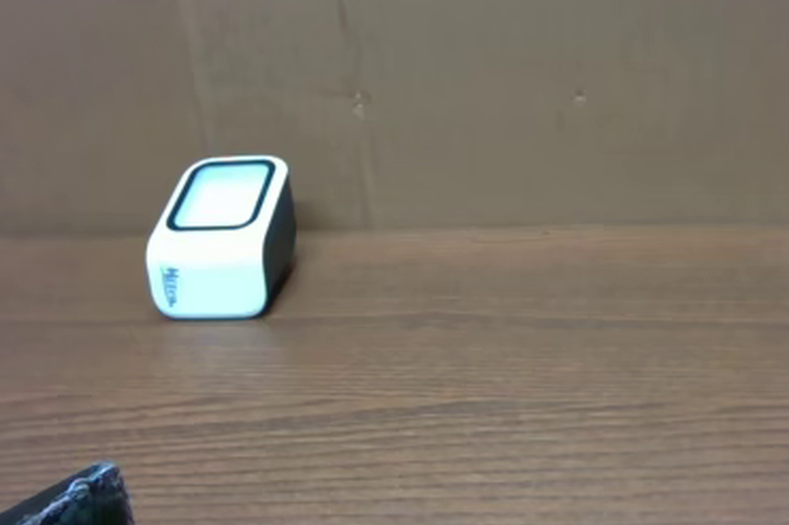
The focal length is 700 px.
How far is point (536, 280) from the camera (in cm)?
53.9
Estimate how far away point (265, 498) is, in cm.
34.9
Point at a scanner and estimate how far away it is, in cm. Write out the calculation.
Location: (220, 235)
Opposite edges: (150, 237), (295, 237)
Span in pixels = 295 - 150 = 145 px
True span: about 10.9 cm
Depth = focal length * true span / span in pixels = 700 * 10.9 / 145 = 52.6 cm
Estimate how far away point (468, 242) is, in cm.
61.1
